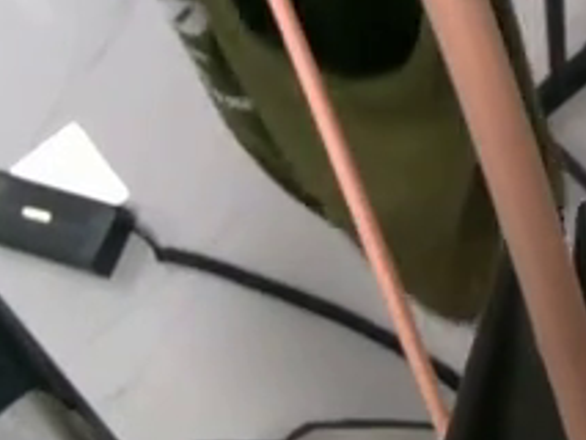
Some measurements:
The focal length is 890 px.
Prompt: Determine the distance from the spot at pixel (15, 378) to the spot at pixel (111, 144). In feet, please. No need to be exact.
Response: 3

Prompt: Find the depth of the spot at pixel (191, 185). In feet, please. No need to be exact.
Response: 4

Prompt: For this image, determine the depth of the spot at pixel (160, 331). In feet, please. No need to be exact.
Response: 4

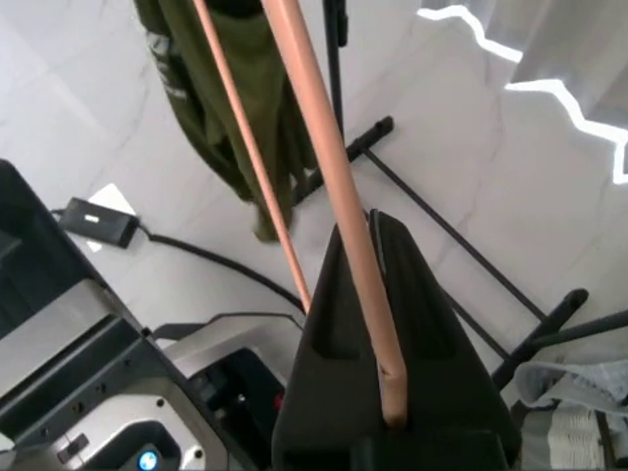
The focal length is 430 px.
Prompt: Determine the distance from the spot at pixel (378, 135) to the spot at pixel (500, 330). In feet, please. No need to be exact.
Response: 2

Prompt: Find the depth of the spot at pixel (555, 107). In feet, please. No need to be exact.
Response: 4

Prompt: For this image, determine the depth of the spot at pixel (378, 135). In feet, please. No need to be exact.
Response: 4

